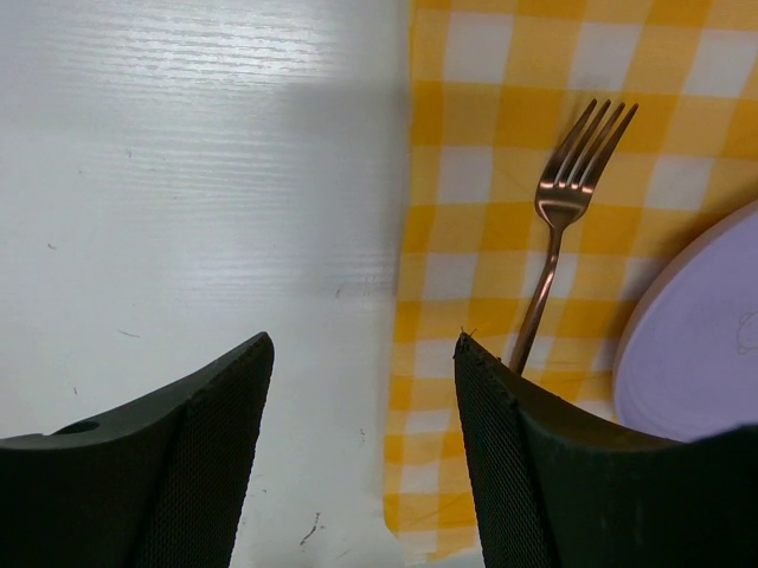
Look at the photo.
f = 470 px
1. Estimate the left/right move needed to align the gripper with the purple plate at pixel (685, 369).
From here, 18.3 centimeters to the right.
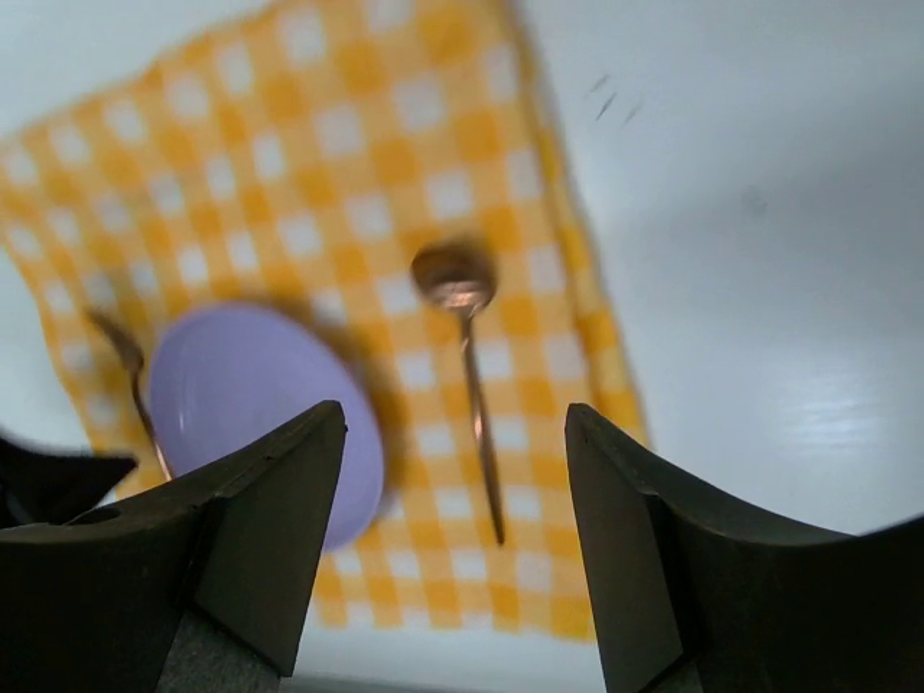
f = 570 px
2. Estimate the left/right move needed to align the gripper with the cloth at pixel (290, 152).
From here, 10.8 centimeters to the left.
